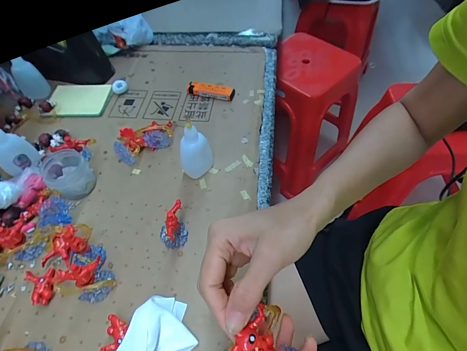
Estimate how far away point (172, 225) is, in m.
0.321
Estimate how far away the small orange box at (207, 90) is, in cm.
49.6
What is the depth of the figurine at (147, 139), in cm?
43.4
